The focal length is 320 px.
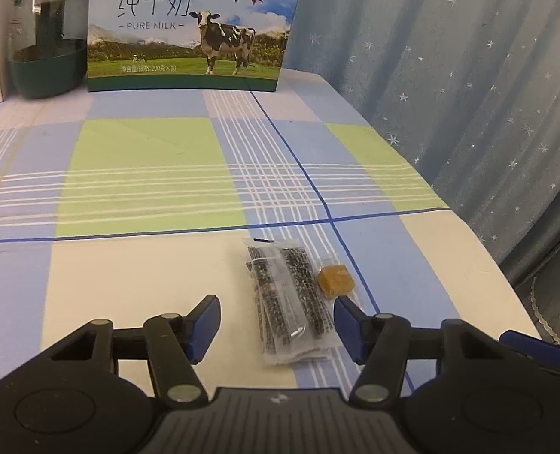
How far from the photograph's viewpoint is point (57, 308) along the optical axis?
0.156 metres

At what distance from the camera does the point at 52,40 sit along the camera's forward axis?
0.289 metres

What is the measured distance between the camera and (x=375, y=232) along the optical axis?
0.272m

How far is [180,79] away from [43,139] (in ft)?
0.662

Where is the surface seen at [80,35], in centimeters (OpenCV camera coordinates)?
(-26.4, -25.3, 30.7)

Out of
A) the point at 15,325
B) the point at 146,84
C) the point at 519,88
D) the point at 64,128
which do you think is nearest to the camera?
the point at 15,325

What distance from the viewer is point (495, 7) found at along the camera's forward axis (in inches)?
18.73

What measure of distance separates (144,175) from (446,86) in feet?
2.185

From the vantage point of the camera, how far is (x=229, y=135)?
32.9 cm

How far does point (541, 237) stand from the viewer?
0.873 m

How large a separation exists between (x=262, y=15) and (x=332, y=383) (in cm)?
41.9

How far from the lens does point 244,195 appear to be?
0.265 meters

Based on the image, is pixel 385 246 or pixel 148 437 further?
pixel 385 246

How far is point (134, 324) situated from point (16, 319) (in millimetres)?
81

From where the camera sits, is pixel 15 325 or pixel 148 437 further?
pixel 15 325

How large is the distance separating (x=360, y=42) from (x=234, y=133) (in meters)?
0.414

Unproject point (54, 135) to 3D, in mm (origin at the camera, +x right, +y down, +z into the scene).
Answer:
(-237, -96, 267)

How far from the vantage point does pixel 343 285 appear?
0.211 metres

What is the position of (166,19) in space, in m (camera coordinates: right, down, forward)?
(-0.142, -0.260, 0.322)

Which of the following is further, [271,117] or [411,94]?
[411,94]

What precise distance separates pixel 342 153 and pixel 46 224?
304mm

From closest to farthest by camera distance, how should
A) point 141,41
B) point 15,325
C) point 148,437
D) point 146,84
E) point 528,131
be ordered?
point 148,437
point 15,325
point 141,41
point 146,84
point 528,131

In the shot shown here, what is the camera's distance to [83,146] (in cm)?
26.4
